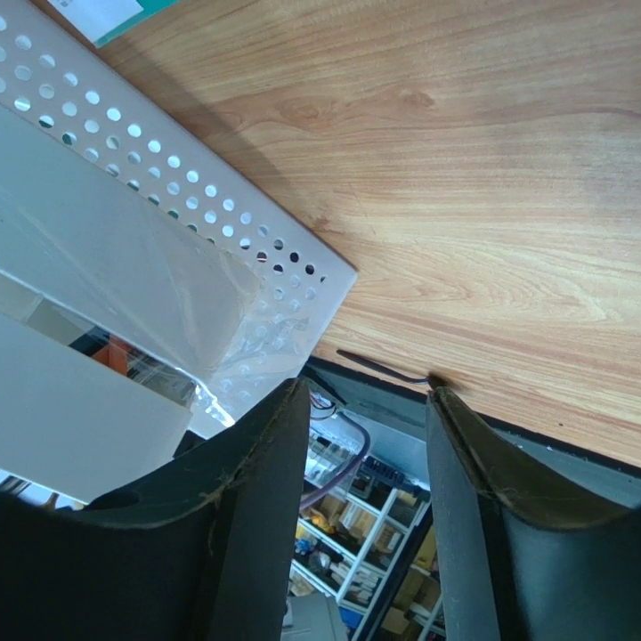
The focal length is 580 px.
<question>left or right of the jaws: the caddy seen at x=74, y=201</question>
<answer>Left</answer>
<question>how far till the fingertips are even with the caddy seen at x=74, y=201</question>
<answer>6.9 centimeters</answer>
